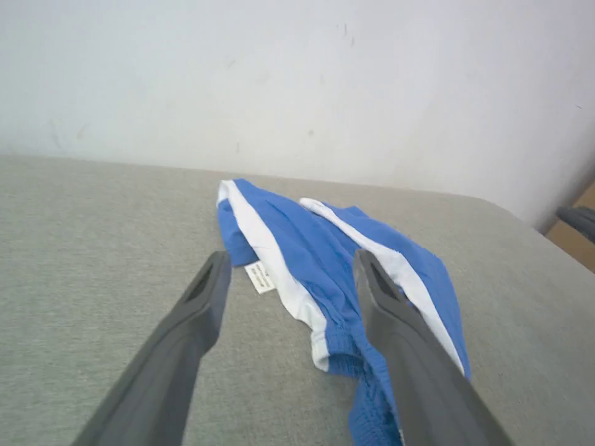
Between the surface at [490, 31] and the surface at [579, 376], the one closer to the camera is the surface at [579, 376].
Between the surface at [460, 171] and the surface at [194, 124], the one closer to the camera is the surface at [194, 124].
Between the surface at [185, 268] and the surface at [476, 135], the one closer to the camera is the surface at [185, 268].
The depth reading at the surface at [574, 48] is 62.1 centimetres.
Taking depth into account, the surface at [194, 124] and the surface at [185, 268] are 33.1 centimetres apart.
